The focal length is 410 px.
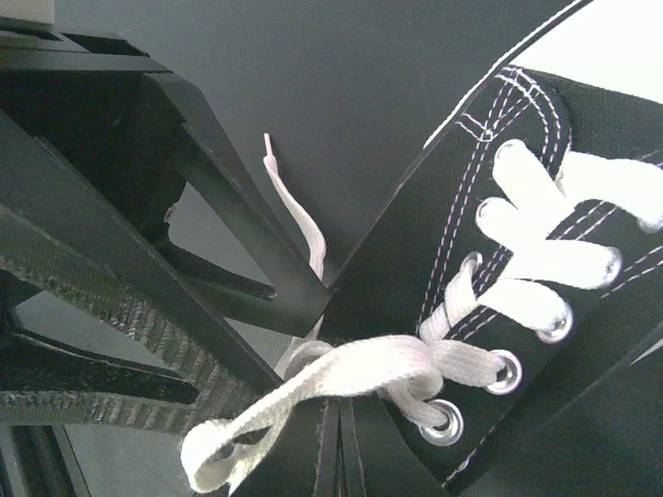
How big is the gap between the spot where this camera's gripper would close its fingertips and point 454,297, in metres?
0.036

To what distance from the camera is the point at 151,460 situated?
0.624 ft

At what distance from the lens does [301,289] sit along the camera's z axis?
0.107 metres

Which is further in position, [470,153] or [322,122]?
[322,122]

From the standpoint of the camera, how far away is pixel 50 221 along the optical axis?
0.215ft

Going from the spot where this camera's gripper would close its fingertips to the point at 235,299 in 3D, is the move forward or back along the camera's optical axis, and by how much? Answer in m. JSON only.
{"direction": "forward", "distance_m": 0.019}

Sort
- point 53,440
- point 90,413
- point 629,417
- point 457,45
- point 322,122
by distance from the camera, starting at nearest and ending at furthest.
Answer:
point 90,413
point 629,417
point 457,45
point 322,122
point 53,440

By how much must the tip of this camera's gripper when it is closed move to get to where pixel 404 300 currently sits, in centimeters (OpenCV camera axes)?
(2.1, -1.8, 2.9)

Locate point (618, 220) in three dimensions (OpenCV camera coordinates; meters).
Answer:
(0.062, -0.006, 0.086)

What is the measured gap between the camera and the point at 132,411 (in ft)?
0.284

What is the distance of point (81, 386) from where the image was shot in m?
0.084

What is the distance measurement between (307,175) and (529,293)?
12.6 cm

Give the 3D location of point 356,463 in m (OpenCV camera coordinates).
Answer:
(0.004, 0.032, 0.060)

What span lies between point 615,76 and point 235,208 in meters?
0.101

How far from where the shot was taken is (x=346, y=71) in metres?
0.198

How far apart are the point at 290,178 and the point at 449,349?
0.129 m

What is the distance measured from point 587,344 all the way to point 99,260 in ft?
0.347

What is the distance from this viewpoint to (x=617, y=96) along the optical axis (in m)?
0.098

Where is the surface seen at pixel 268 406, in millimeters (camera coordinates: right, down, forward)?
(-12, 32, 81)

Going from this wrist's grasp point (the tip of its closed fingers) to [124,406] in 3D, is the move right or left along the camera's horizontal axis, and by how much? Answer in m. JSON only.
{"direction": "left", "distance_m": 0.046}

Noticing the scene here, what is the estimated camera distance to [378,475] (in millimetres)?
57

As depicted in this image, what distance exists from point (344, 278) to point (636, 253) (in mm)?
80

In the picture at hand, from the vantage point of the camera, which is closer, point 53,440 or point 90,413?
point 90,413

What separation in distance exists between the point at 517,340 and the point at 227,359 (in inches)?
2.45

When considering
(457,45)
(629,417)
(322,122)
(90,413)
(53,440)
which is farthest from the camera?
(53,440)

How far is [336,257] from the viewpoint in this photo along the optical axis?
0.172 metres

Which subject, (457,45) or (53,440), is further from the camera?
(53,440)
